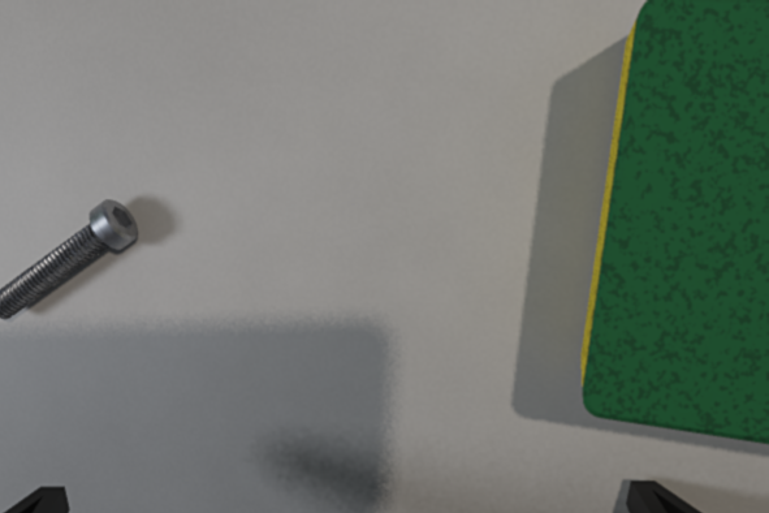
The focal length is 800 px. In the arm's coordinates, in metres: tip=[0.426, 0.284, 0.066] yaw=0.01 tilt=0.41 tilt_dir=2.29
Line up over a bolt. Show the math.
Bolt: pixel (67, 258)
Spot straight below the gripper: (369, 463)
Gap right in the image ~ -0.060 m
Gap up in the image ~ 0.040 m
Image right, in the arm's axes = (cos(yaw), sin(yaw)) = (cos(0.01), sin(0.01)) = (1.000, 0.010)
Image up, in the arm's axes = (-sin(yaw), cos(yaw)) = (-0.010, 1.000)
Move = gap right * image right + gap up * image up = -0.060 * (1.000, 0.010) + 0.040 * (-0.010, 1.000) = (-0.060, 0.039) m
New position = tip + move = (0.426, 0.284) + (-0.060, 0.039) = (0.366, 0.323) m
Distance to move = sqrt((-0.060)**2 + 0.039**2) = 0.072 m
Lined up before the move (within 0.02 m)? 0.072 >= 0.02, so no
